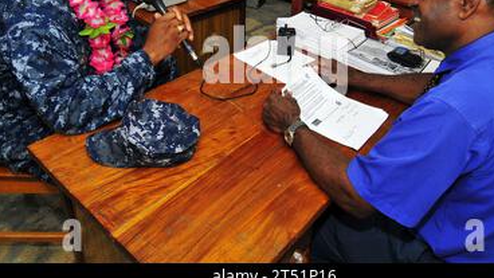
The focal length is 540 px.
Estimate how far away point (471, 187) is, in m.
0.960
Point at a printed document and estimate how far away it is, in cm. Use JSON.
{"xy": [334, 110], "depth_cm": 124.7}
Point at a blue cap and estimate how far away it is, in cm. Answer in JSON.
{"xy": [146, 137], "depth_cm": 103.2}
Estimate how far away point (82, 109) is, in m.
1.122
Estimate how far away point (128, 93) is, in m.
1.198
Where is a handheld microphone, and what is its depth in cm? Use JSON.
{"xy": [159, 4], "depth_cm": 136.1}
